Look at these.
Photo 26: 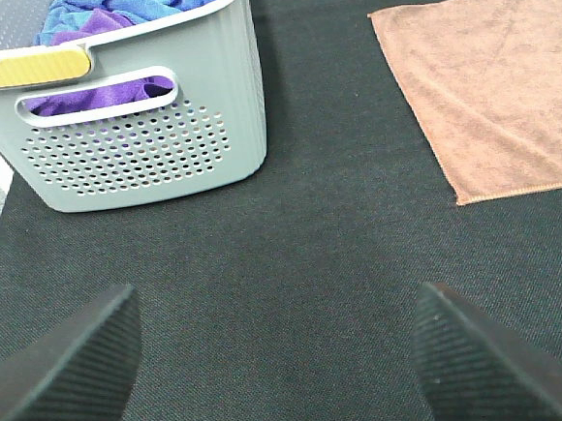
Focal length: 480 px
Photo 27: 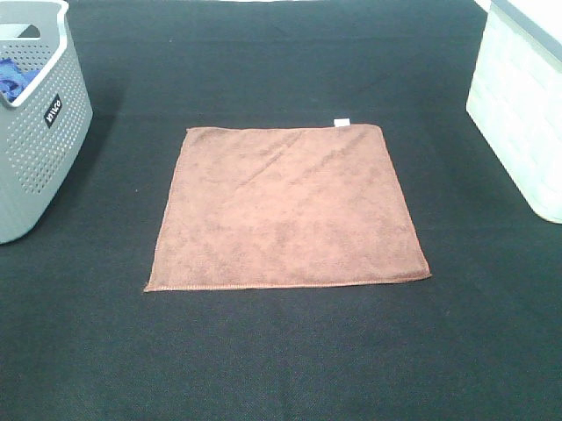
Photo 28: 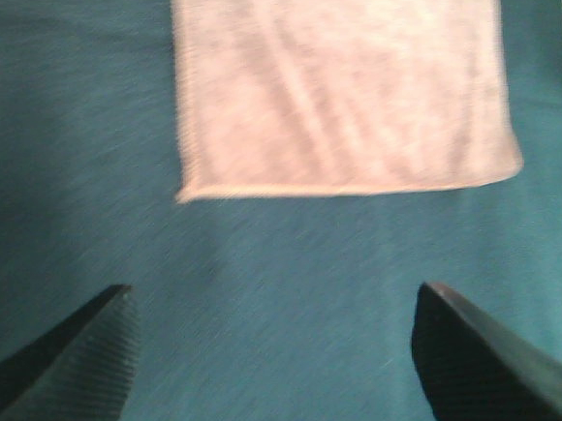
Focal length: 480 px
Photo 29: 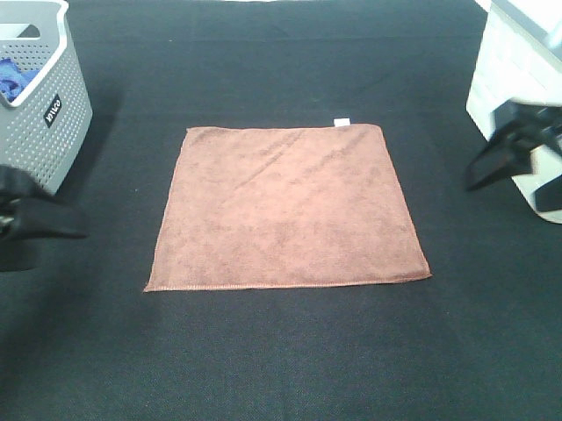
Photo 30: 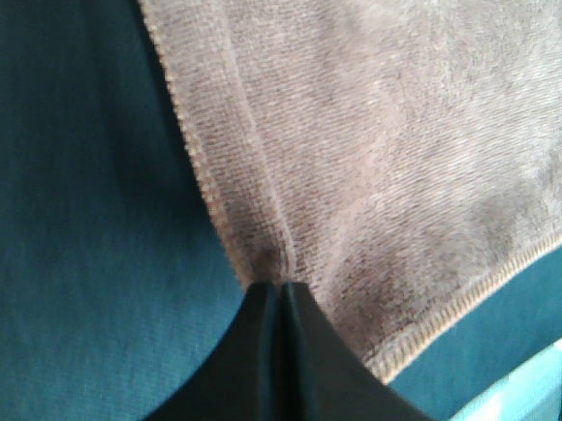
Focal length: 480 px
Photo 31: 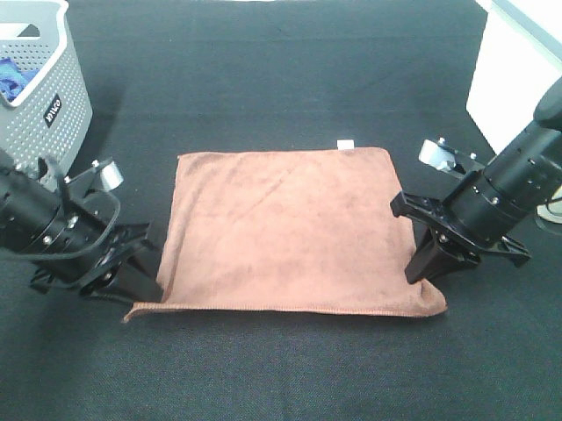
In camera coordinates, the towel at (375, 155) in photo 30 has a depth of 17.8 centimetres.
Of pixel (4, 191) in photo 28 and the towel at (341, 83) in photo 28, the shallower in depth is pixel (4, 191) in photo 28.
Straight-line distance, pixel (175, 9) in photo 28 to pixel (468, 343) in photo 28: 22.8 centimetres.
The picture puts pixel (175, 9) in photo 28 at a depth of 25.4 centimetres.
